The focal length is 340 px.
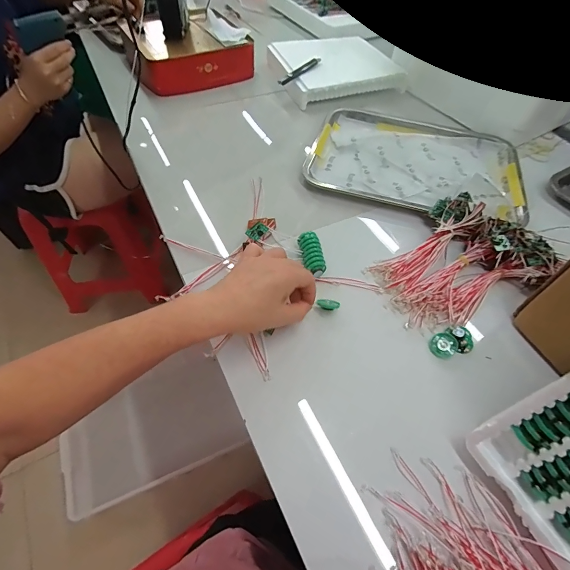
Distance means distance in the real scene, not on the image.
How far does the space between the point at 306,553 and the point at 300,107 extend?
27.81 inches

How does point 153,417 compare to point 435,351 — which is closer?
point 435,351

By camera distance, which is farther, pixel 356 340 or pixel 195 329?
pixel 356 340

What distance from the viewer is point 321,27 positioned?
0.868 meters

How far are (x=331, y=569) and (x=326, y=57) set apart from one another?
0.835 m

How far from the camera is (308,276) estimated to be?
365 millimetres

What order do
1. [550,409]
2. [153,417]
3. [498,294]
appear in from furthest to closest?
[153,417] > [498,294] > [550,409]

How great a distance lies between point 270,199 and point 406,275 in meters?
0.230

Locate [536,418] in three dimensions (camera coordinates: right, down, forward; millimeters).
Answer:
(211, 112, 281)

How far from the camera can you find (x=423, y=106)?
2.355 ft

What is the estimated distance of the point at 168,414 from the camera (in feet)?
3.431

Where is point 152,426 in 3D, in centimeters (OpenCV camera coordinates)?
(-40.0, 42.7, 101.3)

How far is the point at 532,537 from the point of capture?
0.272 m

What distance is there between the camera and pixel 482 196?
0.502m

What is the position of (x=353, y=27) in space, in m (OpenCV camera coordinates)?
(0.174, -0.656, 0.855)

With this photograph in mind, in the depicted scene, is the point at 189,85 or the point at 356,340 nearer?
the point at 356,340

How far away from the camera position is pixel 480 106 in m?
0.661

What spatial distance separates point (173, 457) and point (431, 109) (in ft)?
3.846

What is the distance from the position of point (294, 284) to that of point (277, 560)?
0.965ft

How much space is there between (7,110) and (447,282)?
0.829 meters

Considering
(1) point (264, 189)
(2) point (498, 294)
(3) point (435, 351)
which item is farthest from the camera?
(1) point (264, 189)

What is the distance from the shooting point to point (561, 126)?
684 millimetres

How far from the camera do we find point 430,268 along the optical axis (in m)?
0.441
